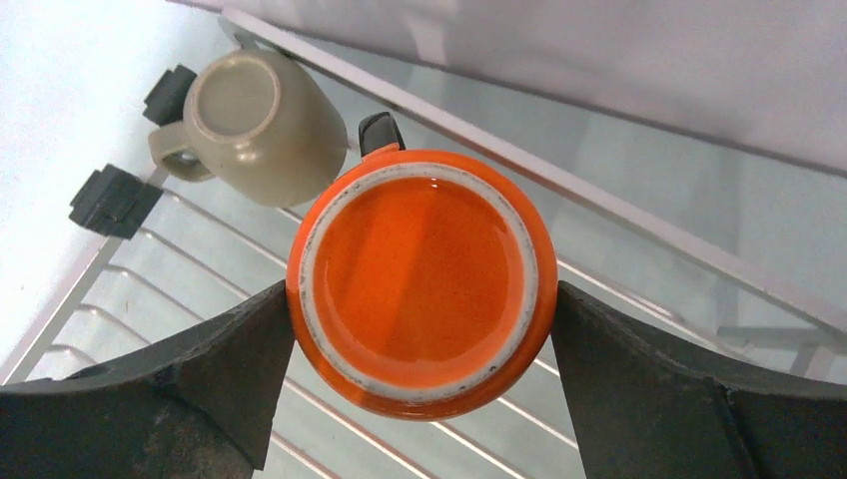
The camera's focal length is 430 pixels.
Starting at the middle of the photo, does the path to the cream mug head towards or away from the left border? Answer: towards
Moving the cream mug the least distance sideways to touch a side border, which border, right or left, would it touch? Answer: left
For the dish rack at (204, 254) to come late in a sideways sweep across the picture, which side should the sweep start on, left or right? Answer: right
